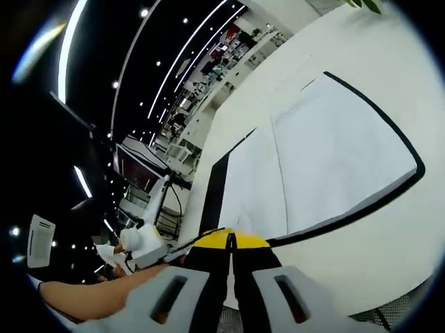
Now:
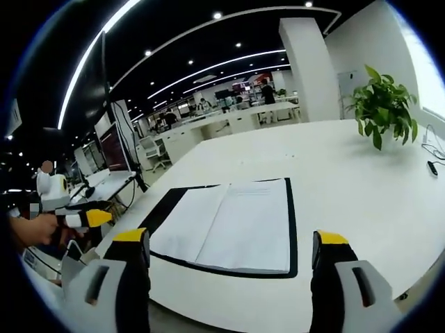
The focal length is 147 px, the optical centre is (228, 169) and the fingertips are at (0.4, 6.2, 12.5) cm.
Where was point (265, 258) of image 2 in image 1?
[383, 168]
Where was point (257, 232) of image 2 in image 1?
[345, 138]
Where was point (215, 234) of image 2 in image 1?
[291, 178]
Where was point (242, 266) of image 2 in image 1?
[360, 195]
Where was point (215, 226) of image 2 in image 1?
[286, 166]
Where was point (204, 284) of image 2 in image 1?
[317, 254]
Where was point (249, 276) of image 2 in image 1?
[375, 208]
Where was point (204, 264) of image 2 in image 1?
[305, 228]
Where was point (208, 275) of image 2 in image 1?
[320, 239]
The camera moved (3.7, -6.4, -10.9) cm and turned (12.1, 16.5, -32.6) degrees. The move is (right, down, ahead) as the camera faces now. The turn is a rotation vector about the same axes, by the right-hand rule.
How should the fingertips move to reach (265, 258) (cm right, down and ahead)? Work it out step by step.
In image 1: (383, 168)
Lens distortion: too large to triangulate
Estimated depth ≈ 22.7 cm
Right of the camera ≈ 6.7 cm
Down from the camera ≈ 16.2 cm
Offset = (right, down, depth) - fingertips = (6.7, 16.2, 22.7) - (0.4, 6.2, 12.5) = (6.3, 10.0, 10.2) cm
Between the fingers? no
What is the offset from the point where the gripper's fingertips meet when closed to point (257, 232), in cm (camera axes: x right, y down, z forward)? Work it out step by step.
In image 1: (345, 138)
Lens distortion: too large to triangulate
Estimated depth ≈ 29.0 cm
Right of the camera ≈ 6.3 cm
Down from the camera ≈ 13.5 cm
Offset = (right, down, depth) - fingertips = (6.3, 13.5, 29.0) - (0.4, 6.2, 12.5) = (5.9, 7.3, 16.5) cm
Between the fingers? no
